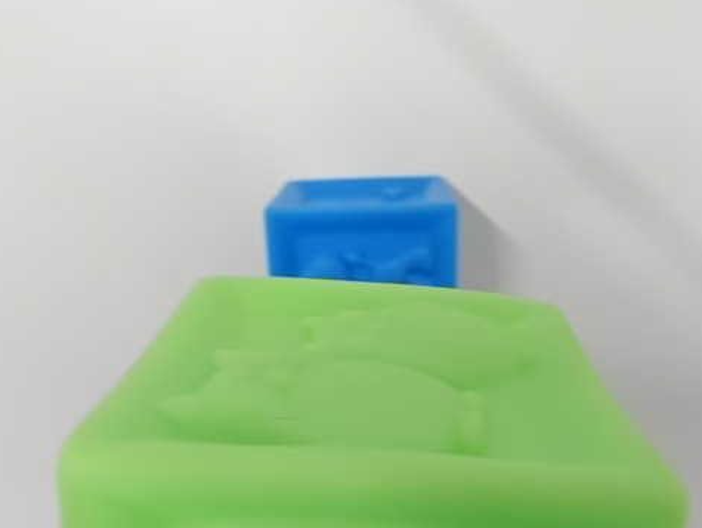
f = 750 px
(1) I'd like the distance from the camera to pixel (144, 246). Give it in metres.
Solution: 0.264 m
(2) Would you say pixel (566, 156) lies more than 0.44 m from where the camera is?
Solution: no
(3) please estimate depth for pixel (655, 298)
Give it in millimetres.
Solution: 263 mm
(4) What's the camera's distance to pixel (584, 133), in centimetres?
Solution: 25.1 cm
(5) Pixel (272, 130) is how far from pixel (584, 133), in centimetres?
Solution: 10.4 cm
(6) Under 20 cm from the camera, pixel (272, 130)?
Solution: no
